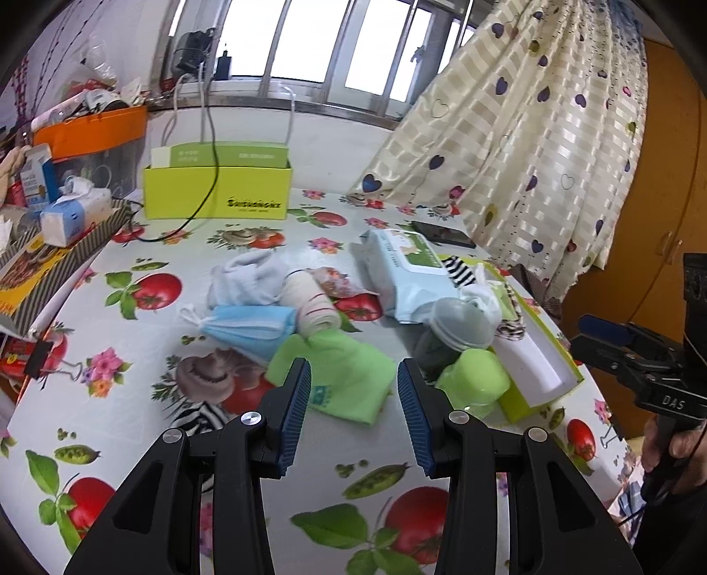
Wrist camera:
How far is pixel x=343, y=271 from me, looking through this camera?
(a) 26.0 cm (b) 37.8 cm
b

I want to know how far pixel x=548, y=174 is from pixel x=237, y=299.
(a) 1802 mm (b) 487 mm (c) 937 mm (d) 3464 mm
c

